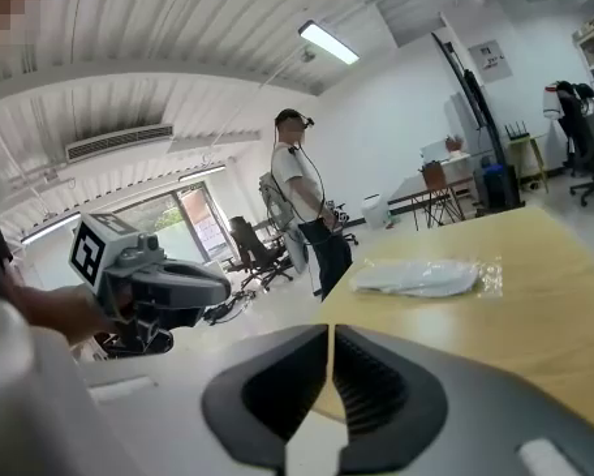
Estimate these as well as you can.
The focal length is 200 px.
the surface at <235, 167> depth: 5.829 m
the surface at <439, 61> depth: 1.841 m
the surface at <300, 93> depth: 3.171 m
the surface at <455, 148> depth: 1.650 m
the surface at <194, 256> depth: 5.253 m
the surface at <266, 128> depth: 4.593 m
